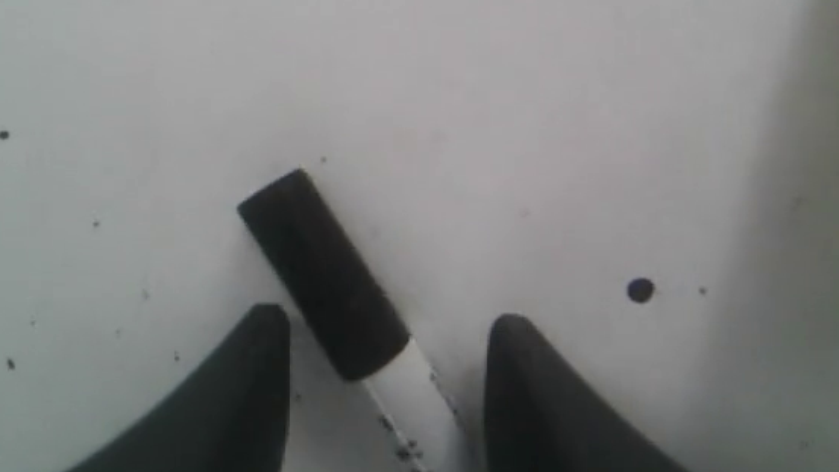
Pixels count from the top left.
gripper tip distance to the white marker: 0.009 metres
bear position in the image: Not in view
